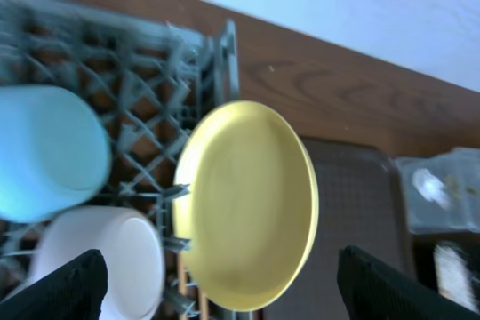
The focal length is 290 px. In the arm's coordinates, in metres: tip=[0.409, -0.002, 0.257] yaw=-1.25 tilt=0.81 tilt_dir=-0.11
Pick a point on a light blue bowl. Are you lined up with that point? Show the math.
Light blue bowl: pixel (29, 164)
Where the gripper would land if it went straight down: (137, 247)
Offset right in the image ≈ -0.084 m
Offset up in the image ≈ 0.057 m
Image right, in the arm's axes = (cos(yaw), sin(yaw)) = (cos(-1.25), sin(-1.25)) = (0.315, -0.949)
Image up, in the arm's axes = (-sin(yaw), cos(yaw)) = (0.949, 0.315)
Move = offset right · image right + offset up · image up = -0.084 · (0.315, -0.949) + 0.057 · (0.949, 0.315) = (0.028, 0.098) m
Goal = tip + move = (0.409, -0.002) + (0.028, 0.098) = (0.437, 0.096) m
Length of the move = √(0.028² + 0.098²) = 0.102 m
Lined up (within 0.02 m)? 0.102 ≥ 0.02, so no
